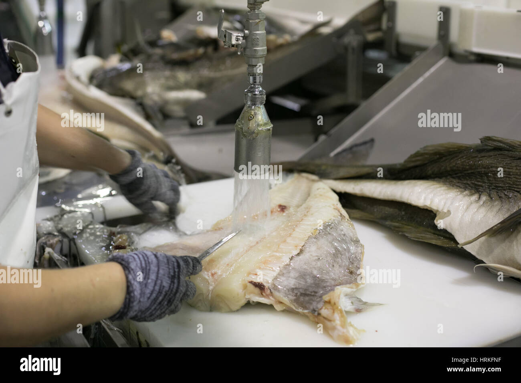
how far is the metal nozzle at 253,138 from the fish carcass at 285,260 in real life
In feet, please. Number only.
0.7
What's the distance from my viewpoint to the surface at 12,219? In feet, please. Number only.
3.8
i need the depth for the fish carcass at 285,260
In feet, please. Number only.
4.2
In the actual world, the knife at 216,246 is how far from the gray knitted glove at 154,283? In feet, please. Number only.
0.7
Now determine: the surface at 404,79 or the knife at 216,246, which is farther from the camera?
surface at 404,79
Please give distance of the surface at 404,79 from the surface at 12,219. In feet, please. Number only.
3.6
the surface at 517,25 vs the gray knitted glove at 154,283, which is further away
surface at 517,25
Measure how far the surface at 410,269 and the surface at 517,25 are from each other. In feet, please. Number only.
2.1
